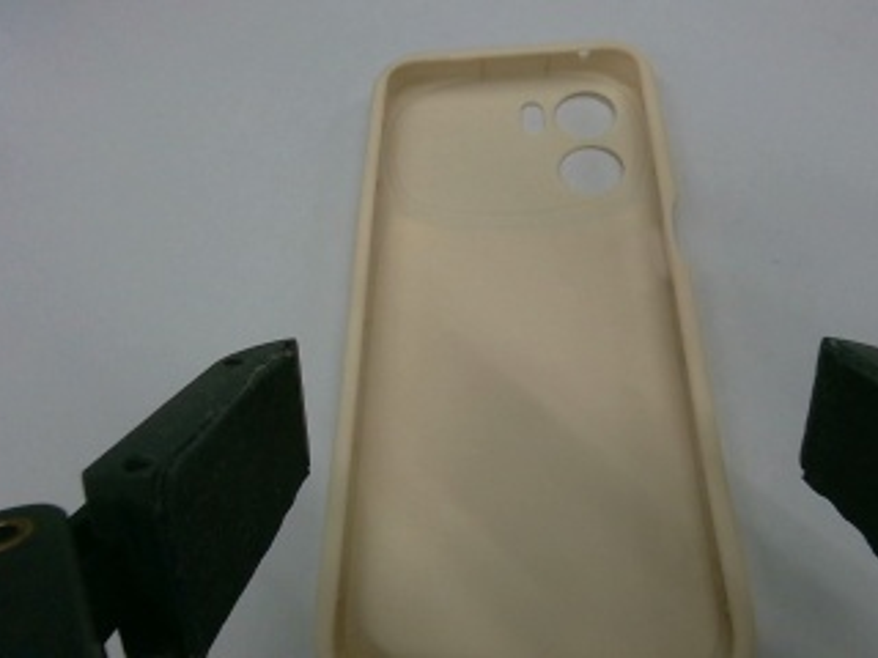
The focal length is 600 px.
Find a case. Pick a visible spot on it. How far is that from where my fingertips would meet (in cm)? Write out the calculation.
Where the fingertips would meet: pixel (550, 363), depth ≈ 11.2 cm
Case: pixel (528, 412), depth ≈ 13.6 cm
Forward = object depth - fingertip depth = 13.6 - 11.2 = 2.4 cm
Right of the fingertips ≈ -0.3 cm
Down from the fingertips ≈ 1.3 cm
Straight-line distance = sqrt(forward^2 + right^2 + down^2) = sqrt(2.4^2 + (-0.3)^2 + 1.3^2) = 2.7 cm
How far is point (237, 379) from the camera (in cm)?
7.7
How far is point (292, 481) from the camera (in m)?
0.087
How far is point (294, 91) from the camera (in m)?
0.188
